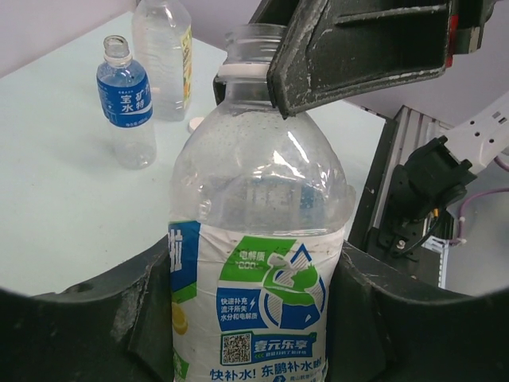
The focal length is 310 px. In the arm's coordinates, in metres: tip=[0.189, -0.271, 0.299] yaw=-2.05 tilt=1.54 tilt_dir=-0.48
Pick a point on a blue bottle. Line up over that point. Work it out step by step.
Blue bottle: at (127, 103)
Spot straight below the gripper: (253, 230)
Gap right in the image ≈ -0.146 m
Gap up in the image ≈ 0.260 m
Image right, in the arm's axes = (cos(yaw), sin(yaw)) = (cos(-2.05), sin(-2.05)) = (-0.461, -0.887)
Image up, in the arm's axes = (-sin(yaw), cos(yaw)) = (0.887, -0.461)
Move = gap right × image right + gap up × image up = -0.146 × (-0.461, -0.887) + 0.260 × (0.887, -0.461) = (0.298, 0.010) m
Goal = tip + move = (0.189, -0.271) + (0.298, 0.010) = (0.487, -0.261) m
Distance to move = √(0.298² + 0.010²) = 0.298 m
Lined up before the move (within 0.02 m)? 0.298 ≥ 0.02, so no
